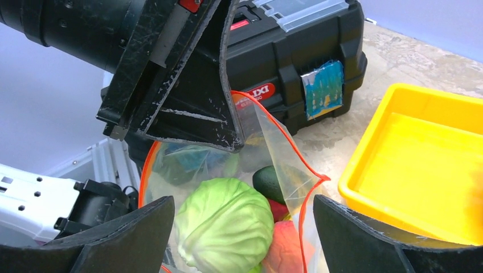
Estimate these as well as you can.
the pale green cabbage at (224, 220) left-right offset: left by 0.6 inches
